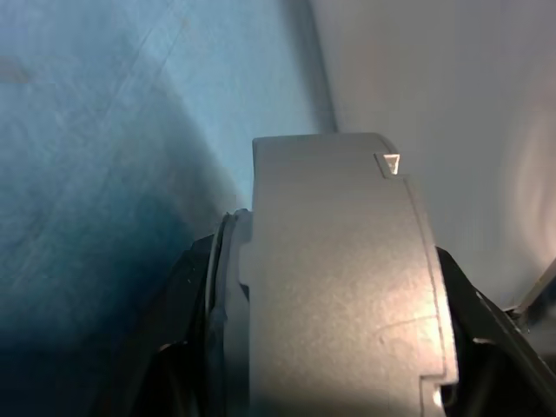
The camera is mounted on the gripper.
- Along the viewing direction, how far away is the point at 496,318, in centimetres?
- 6.5 cm
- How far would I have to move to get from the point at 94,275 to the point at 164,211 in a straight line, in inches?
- 1.1 in
